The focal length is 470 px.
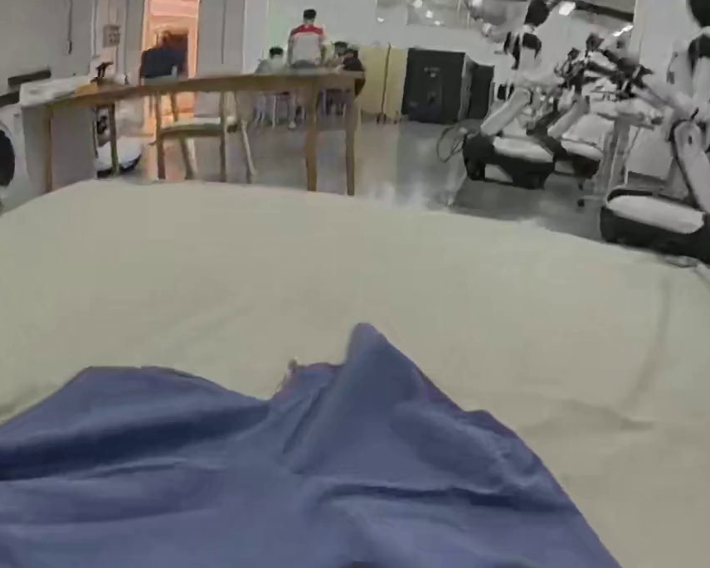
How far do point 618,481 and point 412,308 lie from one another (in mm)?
295

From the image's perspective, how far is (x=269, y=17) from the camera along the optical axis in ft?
22.266

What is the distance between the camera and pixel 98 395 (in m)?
0.346

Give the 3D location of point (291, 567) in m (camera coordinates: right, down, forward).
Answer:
(-0.039, 0.148, 0.220)

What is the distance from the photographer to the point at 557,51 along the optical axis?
127.78 inches

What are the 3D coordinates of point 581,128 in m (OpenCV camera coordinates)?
(2.260, -1.711, 4.388)

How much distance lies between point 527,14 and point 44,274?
146.41 inches

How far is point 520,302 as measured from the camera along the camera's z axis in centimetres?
55.2

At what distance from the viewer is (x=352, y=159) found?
2462 mm

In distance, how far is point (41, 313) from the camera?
0.512 meters

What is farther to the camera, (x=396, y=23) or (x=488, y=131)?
(x=396, y=23)

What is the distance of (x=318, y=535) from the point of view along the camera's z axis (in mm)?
239

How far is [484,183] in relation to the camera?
11.919 ft

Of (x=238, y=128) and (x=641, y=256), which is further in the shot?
(x=238, y=128)

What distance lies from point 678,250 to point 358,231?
188.3 centimetres

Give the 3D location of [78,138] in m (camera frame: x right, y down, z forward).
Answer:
(-1.695, -0.931, 2.544)

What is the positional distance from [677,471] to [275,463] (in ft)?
0.986

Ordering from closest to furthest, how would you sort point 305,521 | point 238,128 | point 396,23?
point 305,521 < point 238,128 < point 396,23

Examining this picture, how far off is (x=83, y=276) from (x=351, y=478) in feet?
1.717

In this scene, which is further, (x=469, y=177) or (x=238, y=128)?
(x=469, y=177)

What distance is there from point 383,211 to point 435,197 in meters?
2.272

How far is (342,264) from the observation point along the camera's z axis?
644 millimetres

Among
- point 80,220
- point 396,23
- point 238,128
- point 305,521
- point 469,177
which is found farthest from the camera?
point 396,23
